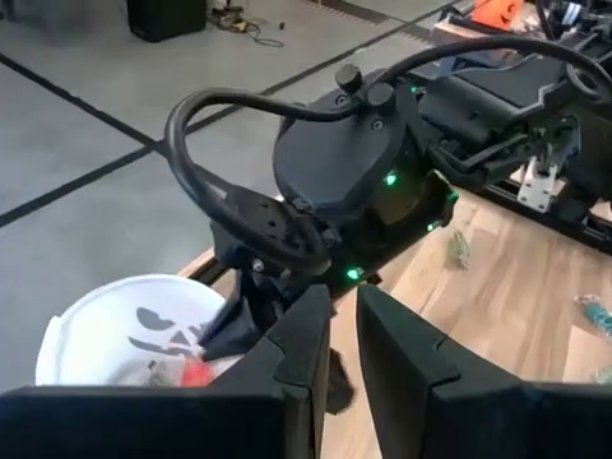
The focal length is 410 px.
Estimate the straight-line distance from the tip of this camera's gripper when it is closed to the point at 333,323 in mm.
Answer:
397

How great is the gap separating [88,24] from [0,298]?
283.0 centimetres

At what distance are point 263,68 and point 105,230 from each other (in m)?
2.06

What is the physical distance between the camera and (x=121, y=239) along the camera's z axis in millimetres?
1692

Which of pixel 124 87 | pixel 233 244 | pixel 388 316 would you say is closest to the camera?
pixel 388 316

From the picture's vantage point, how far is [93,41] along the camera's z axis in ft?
10.35

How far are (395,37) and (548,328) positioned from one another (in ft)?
14.45

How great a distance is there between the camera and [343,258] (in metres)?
0.26

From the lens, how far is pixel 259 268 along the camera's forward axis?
250mm

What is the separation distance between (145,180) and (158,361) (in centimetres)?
175.1

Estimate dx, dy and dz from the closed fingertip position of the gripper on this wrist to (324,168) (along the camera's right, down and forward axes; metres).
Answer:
(-0.002, -0.050, 0.098)

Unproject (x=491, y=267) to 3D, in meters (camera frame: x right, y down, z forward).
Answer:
(0.275, 0.056, 0.606)

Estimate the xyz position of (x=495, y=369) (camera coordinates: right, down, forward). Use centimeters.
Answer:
(2.9, 2.1, 6.2)

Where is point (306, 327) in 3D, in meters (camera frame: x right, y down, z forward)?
(0.000, 0.019, 0.079)

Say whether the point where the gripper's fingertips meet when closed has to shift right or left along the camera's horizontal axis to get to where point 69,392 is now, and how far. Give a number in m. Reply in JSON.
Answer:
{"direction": "left", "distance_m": 0.031}

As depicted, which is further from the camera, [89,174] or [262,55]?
[262,55]

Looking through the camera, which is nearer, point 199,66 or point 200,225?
point 200,225

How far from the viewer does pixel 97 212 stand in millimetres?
1794

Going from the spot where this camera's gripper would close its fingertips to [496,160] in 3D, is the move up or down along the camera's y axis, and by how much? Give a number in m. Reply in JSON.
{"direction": "up", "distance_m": 0.061}

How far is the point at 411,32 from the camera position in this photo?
4.55 metres

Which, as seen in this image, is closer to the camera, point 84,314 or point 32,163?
point 84,314

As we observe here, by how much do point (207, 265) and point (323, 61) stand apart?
11.050 ft

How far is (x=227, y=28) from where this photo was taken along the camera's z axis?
3.78m

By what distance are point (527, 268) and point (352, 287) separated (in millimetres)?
454

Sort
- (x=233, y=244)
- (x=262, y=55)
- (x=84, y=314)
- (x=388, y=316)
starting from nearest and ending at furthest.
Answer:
1. (x=388, y=316)
2. (x=233, y=244)
3. (x=84, y=314)
4. (x=262, y=55)

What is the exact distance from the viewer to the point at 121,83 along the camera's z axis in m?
2.72

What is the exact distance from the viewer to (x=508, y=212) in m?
0.72
